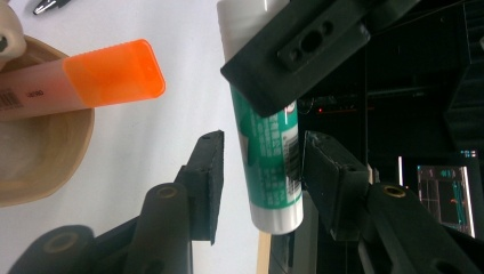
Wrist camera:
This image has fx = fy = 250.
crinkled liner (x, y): no crinkled liner visible
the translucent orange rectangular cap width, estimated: 0.9 in
